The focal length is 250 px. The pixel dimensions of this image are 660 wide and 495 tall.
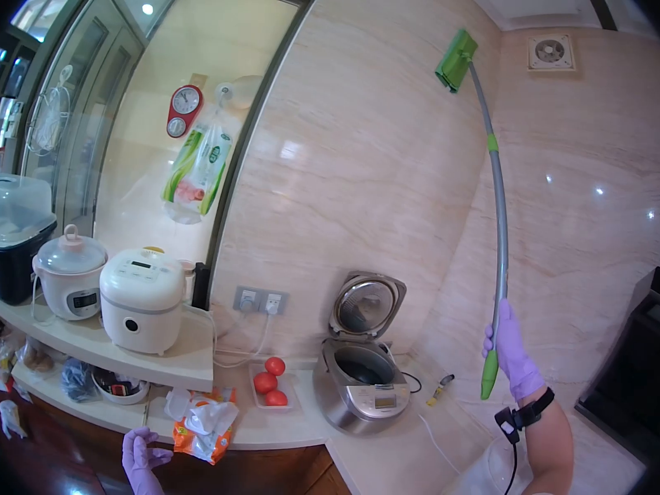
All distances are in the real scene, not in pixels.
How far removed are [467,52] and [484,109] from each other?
50.5 centimetres

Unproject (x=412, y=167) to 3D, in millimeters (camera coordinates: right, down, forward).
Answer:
(302, -289, 857)

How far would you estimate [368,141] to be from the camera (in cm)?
76.4

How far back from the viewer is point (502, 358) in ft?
1.043

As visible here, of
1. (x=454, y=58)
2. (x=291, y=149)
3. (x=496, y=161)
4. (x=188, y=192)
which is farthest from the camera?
(x=454, y=58)

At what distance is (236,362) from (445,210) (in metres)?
1.021

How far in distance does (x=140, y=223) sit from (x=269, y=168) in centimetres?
113.8

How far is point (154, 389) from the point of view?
0.537 m

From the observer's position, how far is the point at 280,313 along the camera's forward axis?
836mm

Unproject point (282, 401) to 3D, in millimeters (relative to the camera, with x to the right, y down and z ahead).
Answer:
(-148, 488, 687)

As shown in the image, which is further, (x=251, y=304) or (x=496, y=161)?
(x=251, y=304)

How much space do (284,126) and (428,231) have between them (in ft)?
2.259

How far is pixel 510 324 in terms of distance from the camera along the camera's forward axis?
0.339 meters

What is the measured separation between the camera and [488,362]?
1.145 feet

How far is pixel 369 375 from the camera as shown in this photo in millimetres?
874

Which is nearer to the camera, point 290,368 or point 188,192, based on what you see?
point 188,192

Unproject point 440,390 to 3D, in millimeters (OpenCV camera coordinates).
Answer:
(485, 628, 911)

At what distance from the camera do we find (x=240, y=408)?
636 millimetres

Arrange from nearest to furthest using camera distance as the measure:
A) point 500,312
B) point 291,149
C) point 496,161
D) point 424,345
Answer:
point 500,312 → point 496,161 → point 291,149 → point 424,345

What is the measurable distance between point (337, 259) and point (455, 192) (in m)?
0.580

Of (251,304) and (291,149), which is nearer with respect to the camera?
(291,149)

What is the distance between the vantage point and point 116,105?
94.5 centimetres

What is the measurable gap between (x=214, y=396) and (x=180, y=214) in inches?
21.02
